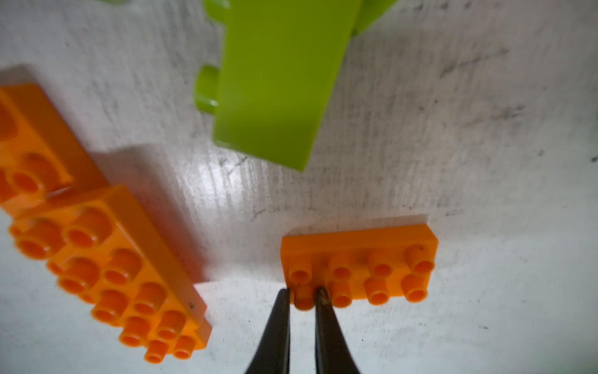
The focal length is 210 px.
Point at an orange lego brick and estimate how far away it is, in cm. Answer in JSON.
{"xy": [377, 265], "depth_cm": 8.5}
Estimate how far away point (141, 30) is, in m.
0.060
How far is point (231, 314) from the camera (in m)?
0.119
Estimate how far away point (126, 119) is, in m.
0.071
